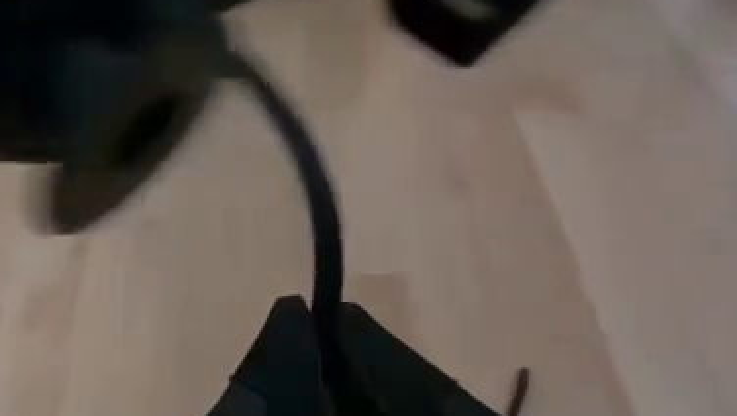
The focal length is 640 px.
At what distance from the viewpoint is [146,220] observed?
352mm

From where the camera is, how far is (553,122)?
41.2 centimetres

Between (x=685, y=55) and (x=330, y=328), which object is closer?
(x=330, y=328)

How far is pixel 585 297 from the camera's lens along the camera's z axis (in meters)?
0.332

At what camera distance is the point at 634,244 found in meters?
0.354

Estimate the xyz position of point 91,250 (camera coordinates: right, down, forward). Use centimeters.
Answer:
(-15.5, 2.4, 33.7)

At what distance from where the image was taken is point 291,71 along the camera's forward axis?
43.9 centimetres

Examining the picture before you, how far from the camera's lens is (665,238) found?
1.175 feet

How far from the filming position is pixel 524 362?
308 millimetres

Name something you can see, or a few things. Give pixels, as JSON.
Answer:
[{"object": "thin black cord", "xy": [326, 248]}]

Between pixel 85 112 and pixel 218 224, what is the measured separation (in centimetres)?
21.6

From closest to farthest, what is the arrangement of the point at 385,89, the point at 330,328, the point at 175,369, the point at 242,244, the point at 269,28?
the point at 330,328, the point at 175,369, the point at 242,244, the point at 385,89, the point at 269,28

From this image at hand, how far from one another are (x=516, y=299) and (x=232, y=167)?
6.99 inches

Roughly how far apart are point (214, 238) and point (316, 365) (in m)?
0.278

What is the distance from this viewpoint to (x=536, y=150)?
1.302ft

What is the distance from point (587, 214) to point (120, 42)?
28.2 centimetres

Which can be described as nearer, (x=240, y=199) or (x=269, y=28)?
(x=240, y=199)

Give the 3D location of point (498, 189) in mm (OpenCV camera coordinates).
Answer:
(72, -10, 375)
